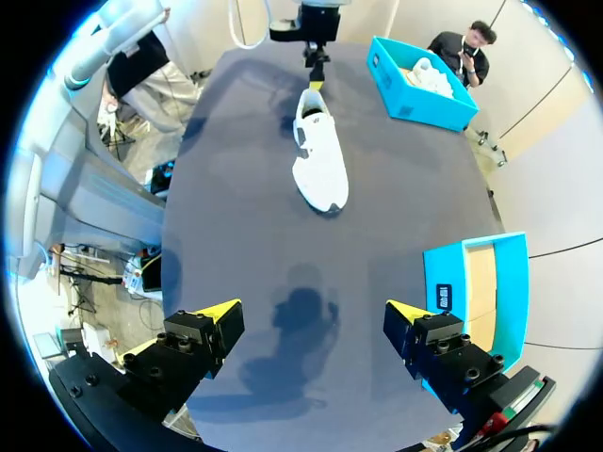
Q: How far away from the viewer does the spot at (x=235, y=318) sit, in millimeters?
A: 98mm.
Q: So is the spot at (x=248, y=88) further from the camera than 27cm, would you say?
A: Yep.
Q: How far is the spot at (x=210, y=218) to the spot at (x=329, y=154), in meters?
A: I'd say 0.301m.
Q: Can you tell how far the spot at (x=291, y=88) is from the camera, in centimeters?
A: Somewhere near 51.6cm.
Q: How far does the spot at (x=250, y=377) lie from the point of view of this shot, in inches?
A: The depth is 13.5in.
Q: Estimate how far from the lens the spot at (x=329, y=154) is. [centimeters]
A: The depth is 36.9cm.
